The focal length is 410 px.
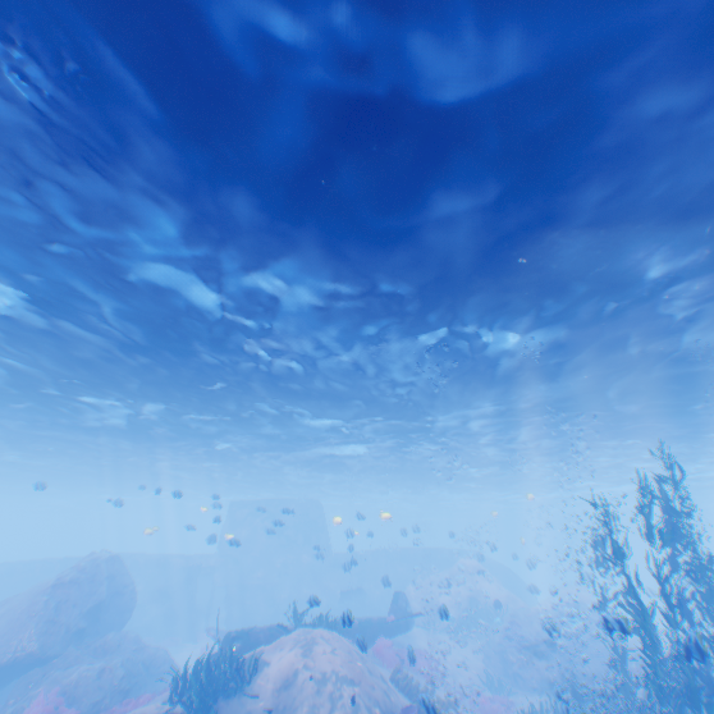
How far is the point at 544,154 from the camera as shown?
24.6 ft

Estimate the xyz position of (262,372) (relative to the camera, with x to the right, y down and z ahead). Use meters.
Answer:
(-3.91, 0.62, 16.91)

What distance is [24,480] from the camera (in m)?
43.7

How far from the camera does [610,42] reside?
5827 millimetres

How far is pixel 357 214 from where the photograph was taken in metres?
8.85

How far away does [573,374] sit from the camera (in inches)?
671

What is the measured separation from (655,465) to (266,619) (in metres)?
34.0

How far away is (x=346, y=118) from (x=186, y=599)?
37668 mm

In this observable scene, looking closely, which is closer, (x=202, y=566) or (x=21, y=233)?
(x=21, y=233)

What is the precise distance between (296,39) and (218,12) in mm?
1086

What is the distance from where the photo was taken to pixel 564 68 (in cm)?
614

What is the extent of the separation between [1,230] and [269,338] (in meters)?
7.51

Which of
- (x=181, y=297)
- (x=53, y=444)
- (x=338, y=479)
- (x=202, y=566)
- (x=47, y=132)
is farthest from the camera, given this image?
(x=338, y=479)

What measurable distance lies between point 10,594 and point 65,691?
24.0m

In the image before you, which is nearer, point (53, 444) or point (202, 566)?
point (53, 444)

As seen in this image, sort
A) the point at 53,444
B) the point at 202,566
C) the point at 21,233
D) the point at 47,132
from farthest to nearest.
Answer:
1. the point at 202,566
2. the point at 53,444
3. the point at 21,233
4. the point at 47,132

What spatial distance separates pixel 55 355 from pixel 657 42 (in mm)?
18964

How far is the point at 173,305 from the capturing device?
1216 centimetres

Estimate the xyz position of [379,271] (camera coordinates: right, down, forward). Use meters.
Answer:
(0.58, -2.27, 10.72)

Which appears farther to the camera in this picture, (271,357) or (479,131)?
(271,357)

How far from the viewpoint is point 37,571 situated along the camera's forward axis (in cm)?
3332

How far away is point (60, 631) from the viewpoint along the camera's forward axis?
1788 centimetres

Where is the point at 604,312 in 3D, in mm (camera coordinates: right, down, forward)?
(7554, -1382, 12647)
